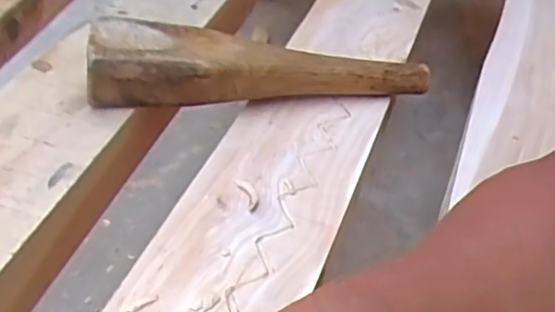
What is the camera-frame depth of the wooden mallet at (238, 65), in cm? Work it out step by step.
Opposite edges: (86, 65), (428, 67)
Physical size across the line of sight ≈ 27.4 cm
Size in pixels = √((428 - 86)² + (67 - 65)²) = 342 px
Focal length ≈ 580 px
Depth = focal length · physical size / size in pixels = 580 · 27.4 / 342 = 46.5 cm
